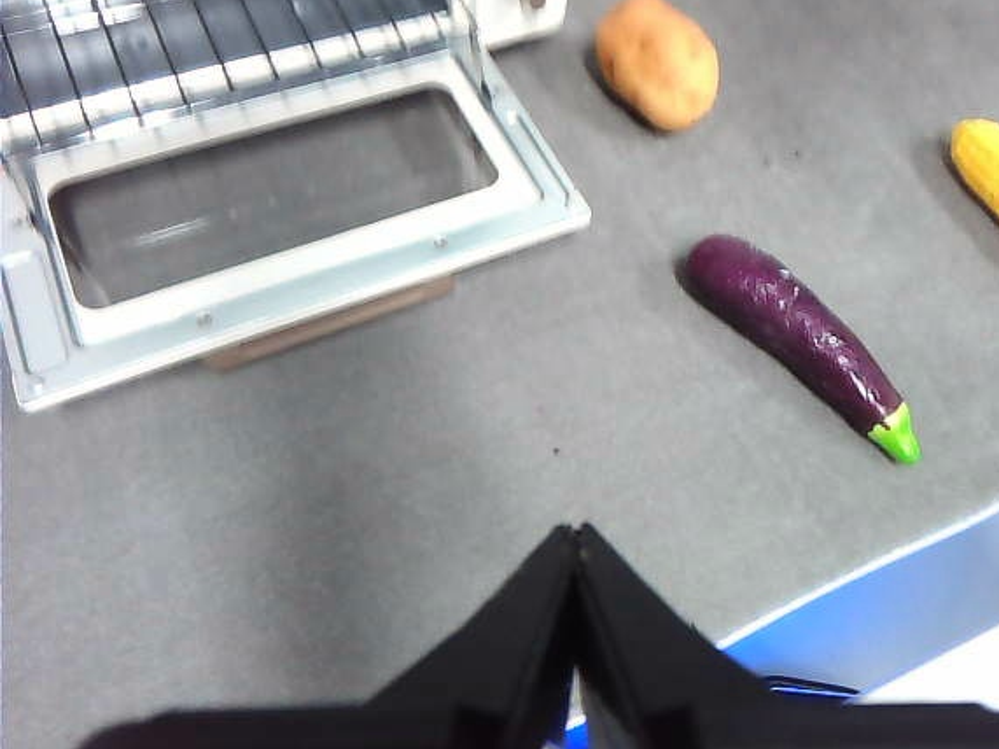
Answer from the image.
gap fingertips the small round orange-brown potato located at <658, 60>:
0.435 metres.
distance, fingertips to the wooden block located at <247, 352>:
0.345 metres.
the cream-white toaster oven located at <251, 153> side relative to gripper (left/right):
Left.
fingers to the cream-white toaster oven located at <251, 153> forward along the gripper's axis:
0.394 metres.
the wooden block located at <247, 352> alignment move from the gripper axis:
Left by 0.172 metres, then down by 0.057 metres.
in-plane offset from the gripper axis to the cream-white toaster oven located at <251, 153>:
Left by 0.194 metres, then up by 0.036 metres.
